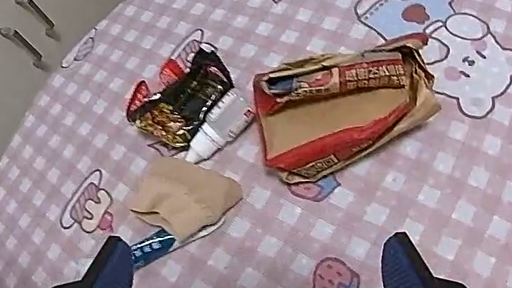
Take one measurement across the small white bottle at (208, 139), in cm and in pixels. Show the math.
True size ≈ 5.8 cm
Edge pixels: (188, 160), (246, 101)
Size in the image = √((246 − 188)² + (160 − 101)²) = 83 px
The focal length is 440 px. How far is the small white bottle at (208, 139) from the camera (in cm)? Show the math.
Depth = focal length × true size / size in the image = 440 × 5.8 / 83 = 30.7 cm
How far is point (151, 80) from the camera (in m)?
0.362
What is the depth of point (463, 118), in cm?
27.0
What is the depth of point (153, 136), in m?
0.335
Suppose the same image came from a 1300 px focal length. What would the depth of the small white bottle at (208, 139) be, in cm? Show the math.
Depth = focal length × true size / size in the image = 1300 × 5.8 / 83 = 90.8 cm
